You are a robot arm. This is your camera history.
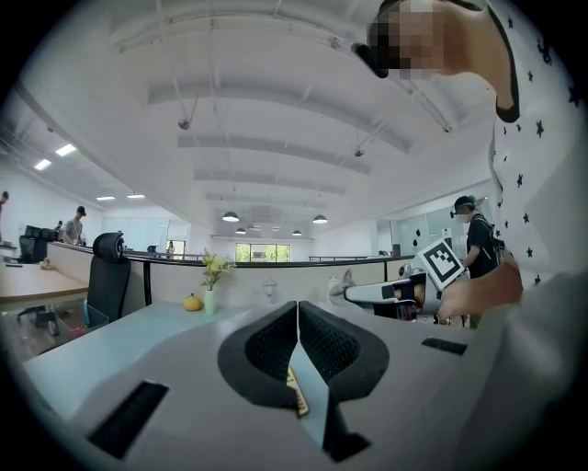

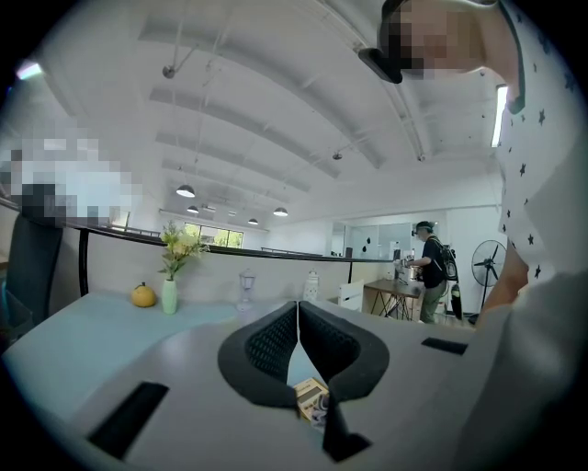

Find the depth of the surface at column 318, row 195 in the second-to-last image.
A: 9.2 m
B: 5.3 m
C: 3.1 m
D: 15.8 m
B: 5.3 m
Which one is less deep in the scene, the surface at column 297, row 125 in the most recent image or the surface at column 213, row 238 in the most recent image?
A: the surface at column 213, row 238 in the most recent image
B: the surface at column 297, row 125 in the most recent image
B: the surface at column 297, row 125 in the most recent image
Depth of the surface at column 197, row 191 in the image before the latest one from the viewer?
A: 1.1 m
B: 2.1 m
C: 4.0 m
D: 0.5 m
C: 4.0 m
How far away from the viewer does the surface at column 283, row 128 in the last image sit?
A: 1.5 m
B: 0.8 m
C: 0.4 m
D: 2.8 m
D: 2.8 m
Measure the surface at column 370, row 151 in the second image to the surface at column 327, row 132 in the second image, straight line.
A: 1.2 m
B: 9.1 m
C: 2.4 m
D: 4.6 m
A: 1.2 m
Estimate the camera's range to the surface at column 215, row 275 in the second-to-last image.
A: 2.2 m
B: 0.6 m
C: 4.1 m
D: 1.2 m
B: 0.6 m
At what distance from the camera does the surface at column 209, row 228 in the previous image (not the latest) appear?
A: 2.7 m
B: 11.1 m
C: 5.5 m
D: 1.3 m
C: 5.5 m
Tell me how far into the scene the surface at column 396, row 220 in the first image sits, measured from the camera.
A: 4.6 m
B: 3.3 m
A: 4.6 m
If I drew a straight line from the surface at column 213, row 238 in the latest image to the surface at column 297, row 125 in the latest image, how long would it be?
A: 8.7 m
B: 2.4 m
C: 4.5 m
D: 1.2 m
C: 4.5 m
